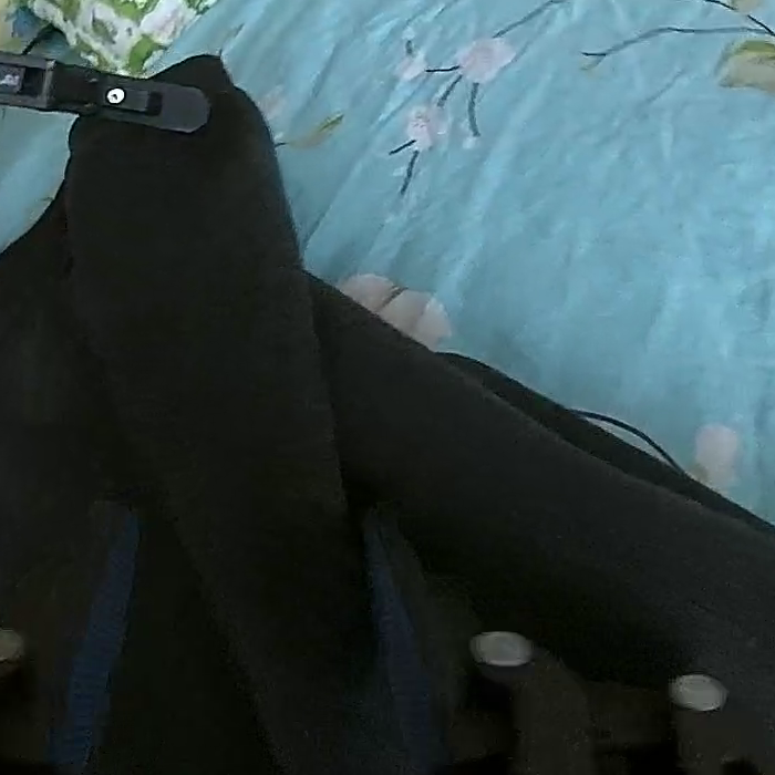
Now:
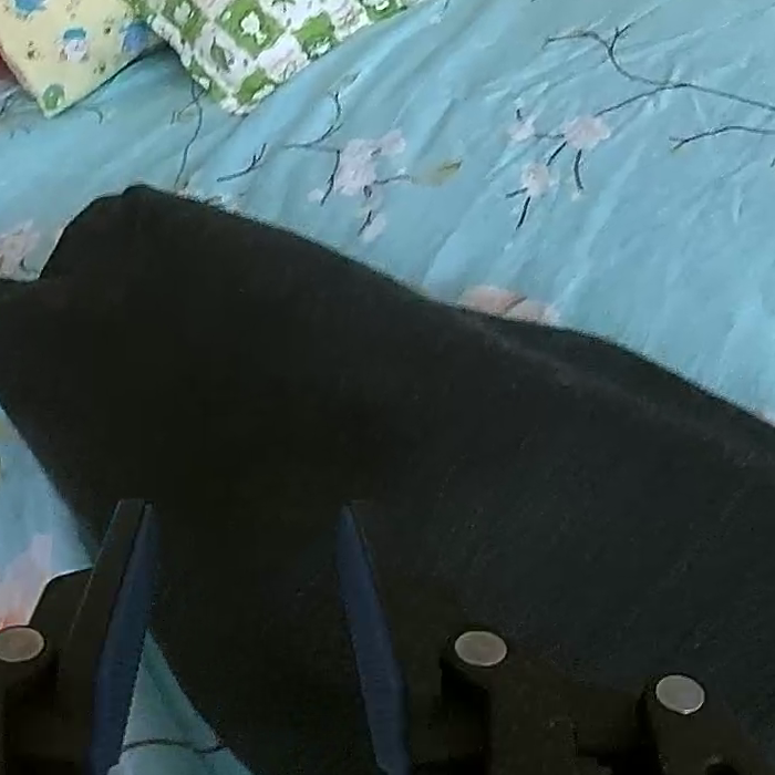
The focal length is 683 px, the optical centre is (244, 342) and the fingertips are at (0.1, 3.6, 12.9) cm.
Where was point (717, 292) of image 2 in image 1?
[643, 262]
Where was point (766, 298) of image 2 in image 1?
[708, 263]
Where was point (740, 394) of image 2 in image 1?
[670, 408]
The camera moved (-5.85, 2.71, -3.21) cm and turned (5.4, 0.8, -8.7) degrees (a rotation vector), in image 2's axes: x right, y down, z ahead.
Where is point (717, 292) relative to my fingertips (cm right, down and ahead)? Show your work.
In image 1: (643, 262)
Lens distortion: too large to triangulate
Estimated depth ≈ 19.7 cm
Right of the camera ≈ 16.6 cm
Down from the camera ≈ -1.7 cm
From the fingertips = (right, down, depth) - fingertips = (16.6, -1.7, 19.7) - (0.1, 3.6, 12.9) = (16.5, -5.3, 6.8) cm
Is that point where the fingertips would close? no
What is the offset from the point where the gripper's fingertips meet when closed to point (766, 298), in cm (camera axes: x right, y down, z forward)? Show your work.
In image 1: (708, 263)
Lens distortion: too large to triangulate
Estimated depth ≈ 18.5 cm
Right of the camera ≈ 18.1 cm
Down from the camera ≈ -1.5 cm
From the fingertips = (right, down, depth) - fingertips = (18.1, -1.5, 18.5) - (0.1, 3.6, 12.9) = (18.0, -5.1, 5.6) cm
Is that point where the fingertips would close? no
